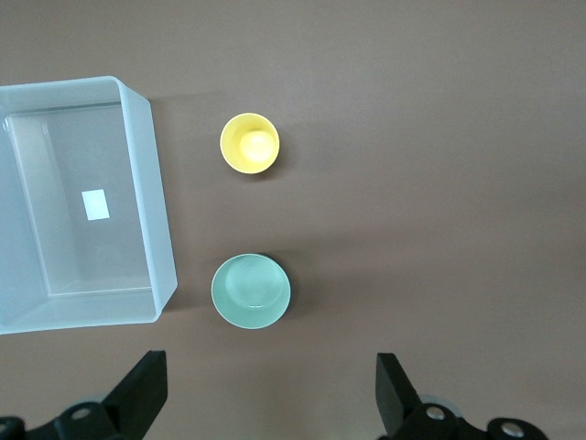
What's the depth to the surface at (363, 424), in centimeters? roughly 62.5 cm
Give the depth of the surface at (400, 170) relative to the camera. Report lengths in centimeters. roughly 54.0 cm
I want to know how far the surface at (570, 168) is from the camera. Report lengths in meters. roughly 0.536 m
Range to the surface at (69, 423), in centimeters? roughly 9.8 cm
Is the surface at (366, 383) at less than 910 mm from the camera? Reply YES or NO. YES
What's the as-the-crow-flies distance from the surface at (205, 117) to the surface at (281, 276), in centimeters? roughly 27.1 cm
